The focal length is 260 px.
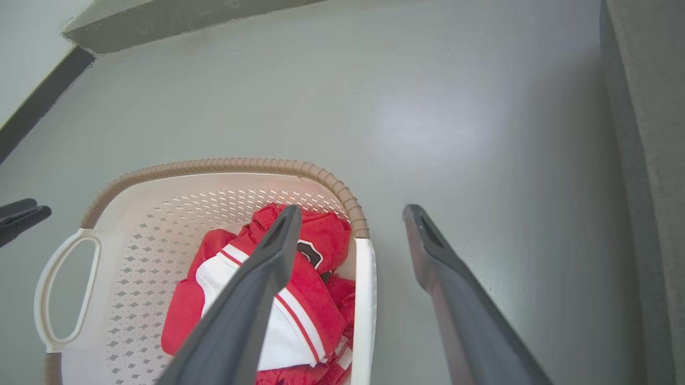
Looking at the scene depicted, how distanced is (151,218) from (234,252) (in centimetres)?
10.8

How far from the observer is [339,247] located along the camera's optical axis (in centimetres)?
26.7

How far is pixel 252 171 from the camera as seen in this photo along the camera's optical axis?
0.733 ft

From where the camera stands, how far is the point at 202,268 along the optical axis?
0.266 metres

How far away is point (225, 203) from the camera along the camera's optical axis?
0.959ft

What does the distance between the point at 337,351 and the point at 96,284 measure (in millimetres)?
242

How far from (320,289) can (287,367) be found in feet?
0.232

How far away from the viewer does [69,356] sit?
21.4cm

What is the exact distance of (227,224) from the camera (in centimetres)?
32.5

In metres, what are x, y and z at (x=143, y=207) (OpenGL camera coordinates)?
(-0.212, -0.018, -0.273)

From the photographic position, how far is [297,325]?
22.5cm

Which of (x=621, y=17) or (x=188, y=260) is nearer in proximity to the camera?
(x=621, y=17)

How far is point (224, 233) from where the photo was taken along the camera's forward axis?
30.6 centimetres

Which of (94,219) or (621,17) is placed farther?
(94,219)

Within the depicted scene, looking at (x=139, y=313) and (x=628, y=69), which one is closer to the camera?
(x=628, y=69)

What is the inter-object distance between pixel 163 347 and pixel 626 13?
485 millimetres

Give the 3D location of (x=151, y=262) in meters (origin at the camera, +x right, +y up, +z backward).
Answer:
(-0.216, -0.081, -0.289)

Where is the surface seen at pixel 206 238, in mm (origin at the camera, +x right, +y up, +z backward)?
(-159, -56, -303)

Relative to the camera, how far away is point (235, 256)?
258 mm

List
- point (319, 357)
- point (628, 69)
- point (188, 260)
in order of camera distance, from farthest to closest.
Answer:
point (188, 260)
point (319, 357)
point (628, 69)

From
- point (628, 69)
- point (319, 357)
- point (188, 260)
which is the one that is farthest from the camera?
point (188, 260)

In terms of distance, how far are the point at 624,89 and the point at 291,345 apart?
0.311 metres

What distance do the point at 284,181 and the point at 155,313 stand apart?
0.218 m
